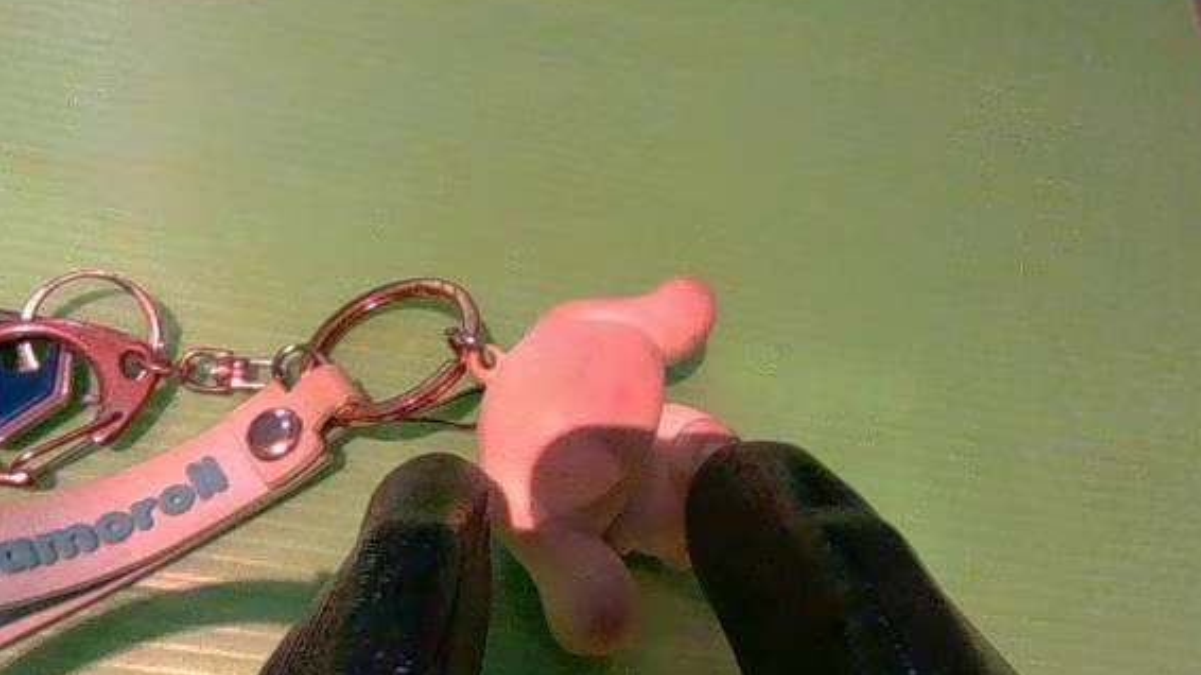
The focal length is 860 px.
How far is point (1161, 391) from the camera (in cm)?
15.3
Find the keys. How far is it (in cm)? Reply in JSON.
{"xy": [62, 391], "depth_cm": 11.7}
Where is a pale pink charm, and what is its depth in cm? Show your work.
Position in the image: (582, 436)
Edge pixels: (585, 301), (629, 637)
Apparent span = √((629 - 585)² + (637 - 301)²) = 339 px
Real span ≈ 4.6 cm
Distance from the camera = focal length × real span / apparent span = 860 × 4.6 / 339 = 11.7 cm
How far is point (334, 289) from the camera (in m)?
0.13
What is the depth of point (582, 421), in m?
0.12
